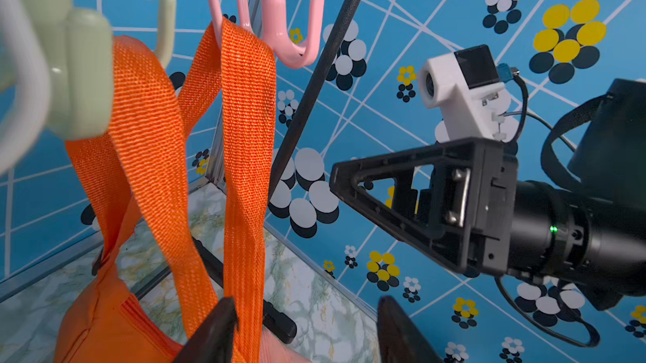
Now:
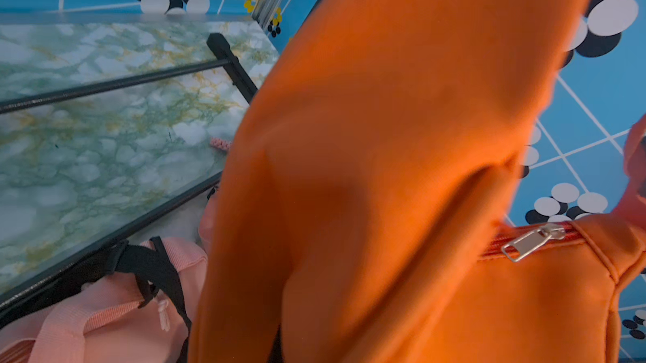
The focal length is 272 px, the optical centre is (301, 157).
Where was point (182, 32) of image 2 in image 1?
[139, 237]
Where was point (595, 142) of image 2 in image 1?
hidden
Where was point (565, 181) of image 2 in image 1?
hidden
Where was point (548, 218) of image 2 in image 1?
[536, 304]
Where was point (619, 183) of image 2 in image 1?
hidden
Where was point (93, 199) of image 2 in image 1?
out of view
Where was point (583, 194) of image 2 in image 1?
hidden
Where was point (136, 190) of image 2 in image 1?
out of view
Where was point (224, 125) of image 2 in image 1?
hidden
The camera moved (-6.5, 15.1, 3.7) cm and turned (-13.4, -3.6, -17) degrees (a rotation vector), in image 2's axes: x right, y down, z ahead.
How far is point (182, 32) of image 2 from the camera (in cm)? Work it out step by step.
In image 1: (139, 237)
Lens distortion: small, but non-square pixels can throw off triangulation
Estimated depth ≈ 53.5 cm
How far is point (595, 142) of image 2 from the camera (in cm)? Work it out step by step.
In image 1: hidden, so can't triangulate
Estimated depth ≈ 43.0 cm
